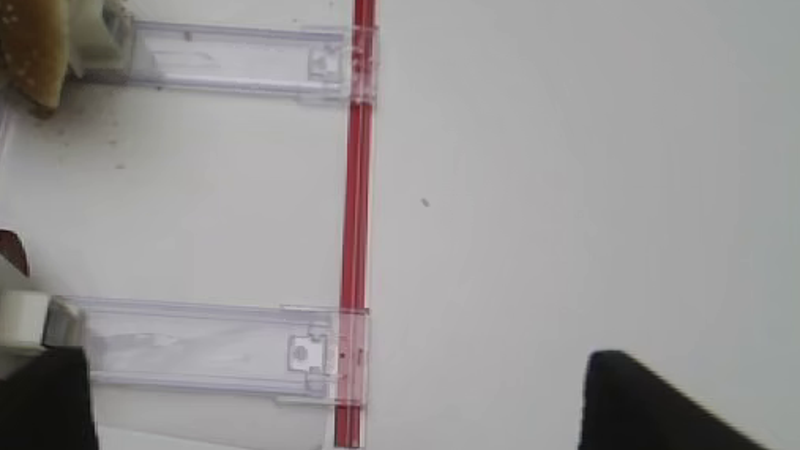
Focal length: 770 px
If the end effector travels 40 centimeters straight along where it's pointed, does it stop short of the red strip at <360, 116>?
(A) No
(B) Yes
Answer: (A)
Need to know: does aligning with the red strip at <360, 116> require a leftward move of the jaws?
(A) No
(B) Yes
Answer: (A)
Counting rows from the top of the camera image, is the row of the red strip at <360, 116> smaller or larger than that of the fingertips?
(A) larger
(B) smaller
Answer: (B)
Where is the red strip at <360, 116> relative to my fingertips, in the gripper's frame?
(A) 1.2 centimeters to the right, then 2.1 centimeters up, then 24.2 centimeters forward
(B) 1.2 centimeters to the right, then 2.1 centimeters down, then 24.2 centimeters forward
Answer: (B)
